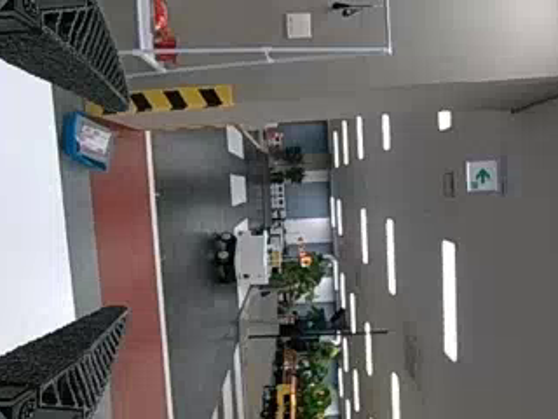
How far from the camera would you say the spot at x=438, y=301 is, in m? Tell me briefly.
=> The spot at x=438, y=301 lies at roughly 4.357m from the camera.
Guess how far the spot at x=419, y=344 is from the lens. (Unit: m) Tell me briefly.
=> In camera coordinates, the spot at x=419, y=344 has a depth of 5.132m.
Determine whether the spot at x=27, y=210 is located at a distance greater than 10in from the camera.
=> yep
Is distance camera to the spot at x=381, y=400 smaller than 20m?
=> yep
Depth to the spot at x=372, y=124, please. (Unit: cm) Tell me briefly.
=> The depth of the spot at x=372, y=124 is 736.3cm.
